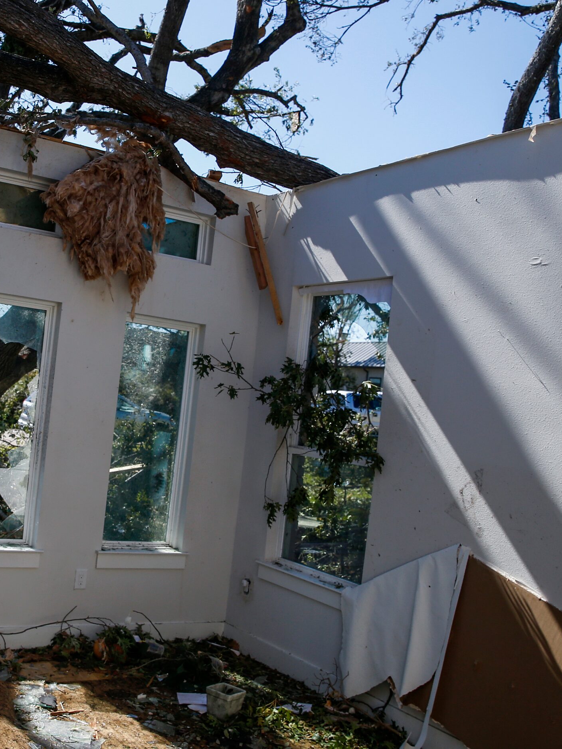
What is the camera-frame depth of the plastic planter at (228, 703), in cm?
406.2
